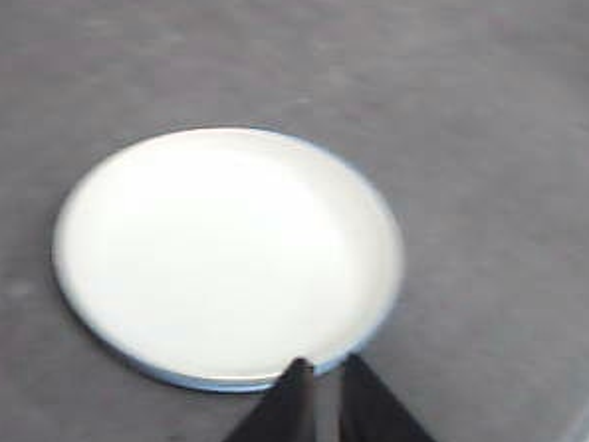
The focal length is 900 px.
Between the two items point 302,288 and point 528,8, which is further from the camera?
point 528,8

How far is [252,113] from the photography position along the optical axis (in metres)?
0.662

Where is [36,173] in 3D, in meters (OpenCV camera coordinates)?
(-0.173, -0.032, 0.612)

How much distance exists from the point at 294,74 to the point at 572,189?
0.225 metres

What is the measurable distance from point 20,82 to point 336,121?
233mm

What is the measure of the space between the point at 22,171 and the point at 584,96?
1.397 feet

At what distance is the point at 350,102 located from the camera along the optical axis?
26.63 inches

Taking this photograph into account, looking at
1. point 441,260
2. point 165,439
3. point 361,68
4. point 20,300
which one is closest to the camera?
point 165,439

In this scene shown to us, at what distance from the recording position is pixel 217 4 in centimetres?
74.0

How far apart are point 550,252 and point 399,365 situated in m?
0.140

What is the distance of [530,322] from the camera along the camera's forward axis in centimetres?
56.2

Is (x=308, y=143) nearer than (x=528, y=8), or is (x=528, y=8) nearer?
(x=308, y=143)

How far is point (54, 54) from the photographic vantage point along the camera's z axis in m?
0.686

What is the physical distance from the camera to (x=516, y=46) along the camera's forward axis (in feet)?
2.411

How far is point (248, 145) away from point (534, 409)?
0.836ft

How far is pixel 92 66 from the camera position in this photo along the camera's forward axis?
0.681 m

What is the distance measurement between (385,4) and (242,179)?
0.242m

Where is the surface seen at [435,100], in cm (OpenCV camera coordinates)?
(10.8, -9.3, 68.5)

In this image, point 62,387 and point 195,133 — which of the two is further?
point 195,133

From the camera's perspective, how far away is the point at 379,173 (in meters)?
0.632

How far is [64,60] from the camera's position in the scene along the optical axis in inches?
26.92

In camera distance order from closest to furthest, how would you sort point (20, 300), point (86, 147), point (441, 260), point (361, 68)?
point (20, 300), point (441, 260), point (86, 147), point (361, 68)

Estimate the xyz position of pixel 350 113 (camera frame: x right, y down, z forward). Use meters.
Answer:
(0.042, -0.080, 0.668)
